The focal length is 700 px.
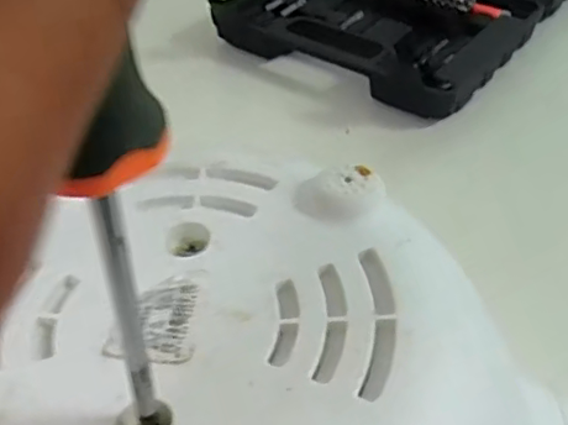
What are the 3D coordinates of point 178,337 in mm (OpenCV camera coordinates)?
(-30, 36, 204)

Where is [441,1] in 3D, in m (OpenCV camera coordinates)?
(0.126, -0.169, 0.549)

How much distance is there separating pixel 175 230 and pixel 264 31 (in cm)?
31.1

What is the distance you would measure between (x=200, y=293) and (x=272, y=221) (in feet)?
0.116

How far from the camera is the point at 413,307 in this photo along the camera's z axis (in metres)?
0.203

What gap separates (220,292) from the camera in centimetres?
21.5

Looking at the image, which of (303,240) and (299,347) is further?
(303,240)

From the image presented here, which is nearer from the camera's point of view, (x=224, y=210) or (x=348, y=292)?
(x=348, y=292)

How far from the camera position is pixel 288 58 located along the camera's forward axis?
0.536 metres

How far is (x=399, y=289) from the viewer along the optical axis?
0.208 metres

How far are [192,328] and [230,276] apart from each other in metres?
0.021

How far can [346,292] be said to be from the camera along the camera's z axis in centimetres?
21.0

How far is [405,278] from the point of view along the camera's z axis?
0.212 metres

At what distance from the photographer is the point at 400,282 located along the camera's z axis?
0.689ft

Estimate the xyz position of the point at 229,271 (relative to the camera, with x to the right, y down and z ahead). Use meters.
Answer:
(-0.017, 0.018, 0.220)

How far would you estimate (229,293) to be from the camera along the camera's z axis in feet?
0.704

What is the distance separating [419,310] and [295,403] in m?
0.045

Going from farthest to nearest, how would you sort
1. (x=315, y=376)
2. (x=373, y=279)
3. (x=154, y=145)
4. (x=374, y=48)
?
(x=374, y=48) → (x=373, y=279) → (x=315, y=376) → (x=154, y=145)

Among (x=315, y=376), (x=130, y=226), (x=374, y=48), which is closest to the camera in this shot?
(x=315, y=376)

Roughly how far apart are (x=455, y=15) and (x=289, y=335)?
0.397 meters

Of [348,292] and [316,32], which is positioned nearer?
[348,292]

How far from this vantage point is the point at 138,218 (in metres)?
0.240
